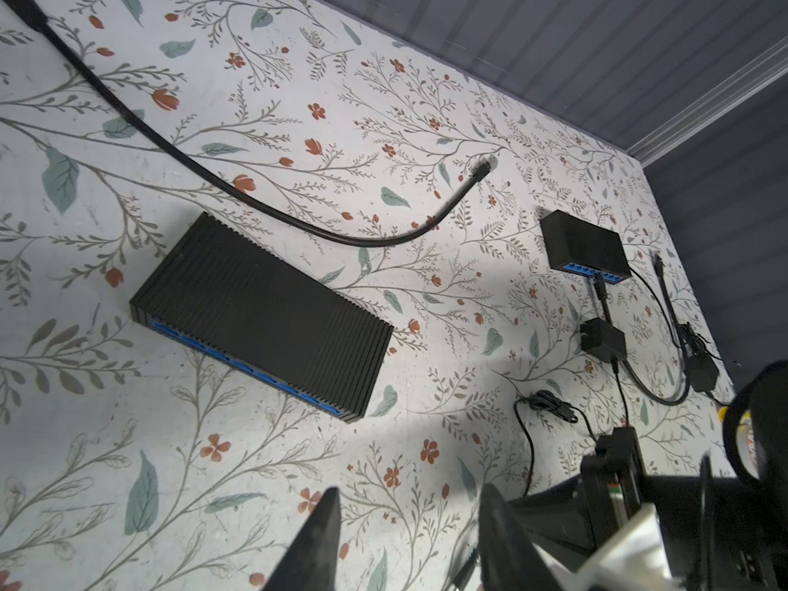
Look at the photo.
Determine whether the switch is narrower than 120 mm. Return a boolean.

True

Length of the straight line joining the power adapter seen at (604, 339) and the switch seen at (263, 314) in millimeters?

Approximately 365 mm

